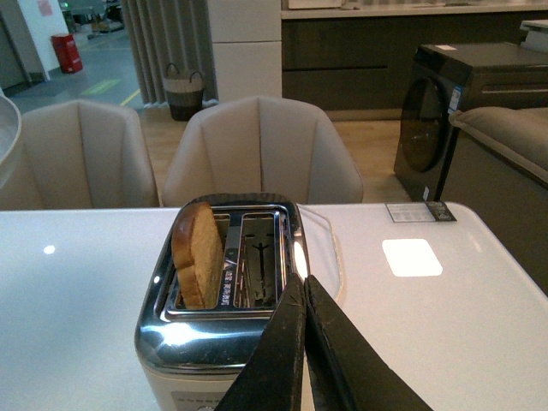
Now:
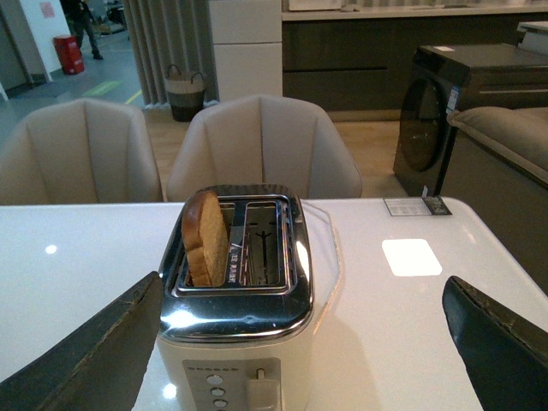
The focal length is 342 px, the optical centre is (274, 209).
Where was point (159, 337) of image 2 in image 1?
[147, 368]
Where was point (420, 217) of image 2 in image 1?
[424, 224]
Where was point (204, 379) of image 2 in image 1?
[194, 409]
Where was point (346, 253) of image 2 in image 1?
[347, 261]
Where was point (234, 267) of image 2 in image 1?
[228, 287]
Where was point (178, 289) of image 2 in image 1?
[167, 312]
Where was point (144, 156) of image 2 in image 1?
[139, 159]
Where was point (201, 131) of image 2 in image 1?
[198, 133]
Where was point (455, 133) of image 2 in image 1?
[457, 133]
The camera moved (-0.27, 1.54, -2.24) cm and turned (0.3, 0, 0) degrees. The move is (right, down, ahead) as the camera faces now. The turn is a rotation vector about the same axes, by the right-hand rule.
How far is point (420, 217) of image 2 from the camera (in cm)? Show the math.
Match in image 1: (424, 224)
Lens distortion: small
Corrected for the turn = (424, 224) rotated by (-0.3, 0, 0) degrees = (424, 226)
Parallax in y = 226 − 217 = 9 px, too small to triangulate
Depth by eye ≈ 73.1 cm
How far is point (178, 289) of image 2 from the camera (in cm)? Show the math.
Match in image 1: (167, 312)
Lens distortion: small
Corrected for the turn = (167, 312) rotated by (-0.3, 0, 0) degrees = (167, 314)
Parallax in y = 314 − 289 = 25 px
Pixels from centre = 314 − 209 = 105 px
Depth = (focal length × move down − pixels from centre × move ahead) / parallax = (342 × 1.54 − 105 × (-2.24)) / 25 = (526.68 − (-235.2)) / 25 = 761.88 / 25 = 30.5 cm
